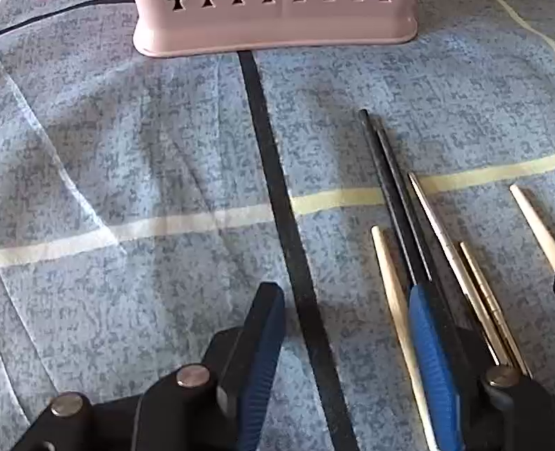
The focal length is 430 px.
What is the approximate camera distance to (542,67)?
0.613 ft

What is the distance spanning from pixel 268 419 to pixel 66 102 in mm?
150

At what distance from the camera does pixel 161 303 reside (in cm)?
12.8

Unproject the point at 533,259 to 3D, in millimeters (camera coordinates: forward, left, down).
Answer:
(134, -91, 14)

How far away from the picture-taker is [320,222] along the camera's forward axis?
14.3 cm

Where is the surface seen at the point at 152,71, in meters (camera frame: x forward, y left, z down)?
(0.179, 0.058, -0.067)

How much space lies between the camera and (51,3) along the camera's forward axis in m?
0.213

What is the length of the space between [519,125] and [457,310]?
97 mm

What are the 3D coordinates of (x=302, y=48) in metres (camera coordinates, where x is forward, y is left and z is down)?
(0.188, -0.010, -0.082)

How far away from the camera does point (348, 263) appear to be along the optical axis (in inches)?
5.34

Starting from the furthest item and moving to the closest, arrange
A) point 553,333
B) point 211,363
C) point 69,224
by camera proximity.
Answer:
1. point 69,224
2. point 553,333
3. point 211,363

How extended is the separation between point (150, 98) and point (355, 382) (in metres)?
0.134

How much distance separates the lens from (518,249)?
0.450 ft

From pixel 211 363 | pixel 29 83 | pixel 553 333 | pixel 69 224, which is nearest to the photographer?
pixel 211 363

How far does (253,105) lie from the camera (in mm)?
168

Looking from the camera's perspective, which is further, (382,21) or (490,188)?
(382,21)

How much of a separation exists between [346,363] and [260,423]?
0.040 m

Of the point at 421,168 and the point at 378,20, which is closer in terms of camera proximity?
the point at 421,168

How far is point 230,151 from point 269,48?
0.209 ft

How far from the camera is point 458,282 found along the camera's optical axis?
0.132 m

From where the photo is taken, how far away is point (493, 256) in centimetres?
13.6

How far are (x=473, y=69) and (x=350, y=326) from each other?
0.458ft

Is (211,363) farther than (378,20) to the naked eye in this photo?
No
